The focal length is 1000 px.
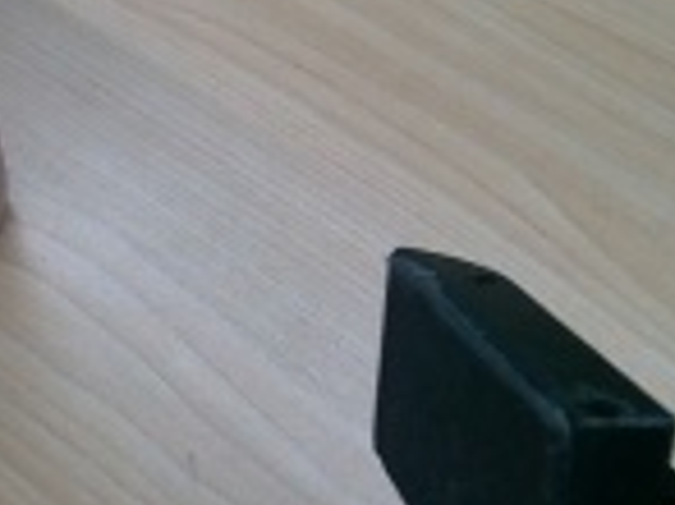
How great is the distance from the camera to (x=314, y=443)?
10.62 inches

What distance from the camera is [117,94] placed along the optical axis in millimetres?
324

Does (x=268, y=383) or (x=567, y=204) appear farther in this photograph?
(x=567, y=204)

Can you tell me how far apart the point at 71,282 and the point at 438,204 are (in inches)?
4.39

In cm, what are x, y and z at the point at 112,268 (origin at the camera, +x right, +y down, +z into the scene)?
(-6.6, 0.5, 28.9)

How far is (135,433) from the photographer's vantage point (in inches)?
10.40

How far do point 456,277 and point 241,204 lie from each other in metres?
0.211

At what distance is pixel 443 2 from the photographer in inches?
14.05

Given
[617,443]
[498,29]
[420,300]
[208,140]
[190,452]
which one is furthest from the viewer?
[498,29]

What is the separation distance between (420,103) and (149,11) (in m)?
0.097

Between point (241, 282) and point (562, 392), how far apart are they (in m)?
0.217

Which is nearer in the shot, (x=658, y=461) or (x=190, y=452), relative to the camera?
(x=658, y=461)

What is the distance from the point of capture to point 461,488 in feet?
0.298

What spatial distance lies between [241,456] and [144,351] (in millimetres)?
40

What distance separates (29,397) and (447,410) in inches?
7.78

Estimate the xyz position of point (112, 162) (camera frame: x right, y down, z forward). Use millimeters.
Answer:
(-70, -28, 309)

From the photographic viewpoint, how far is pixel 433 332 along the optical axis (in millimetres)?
95

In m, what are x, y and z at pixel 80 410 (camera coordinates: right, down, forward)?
(-0.069, 0.043, 0.265)

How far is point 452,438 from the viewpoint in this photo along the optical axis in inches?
3.61

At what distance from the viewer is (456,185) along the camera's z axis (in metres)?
0.318

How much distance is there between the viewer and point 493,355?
8.5 cm

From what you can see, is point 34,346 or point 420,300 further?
point 34,346

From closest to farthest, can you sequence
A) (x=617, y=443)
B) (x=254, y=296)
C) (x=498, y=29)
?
1. (x=617, y=443)
2. (x=254, y=296)
3. (x=498, y=29)
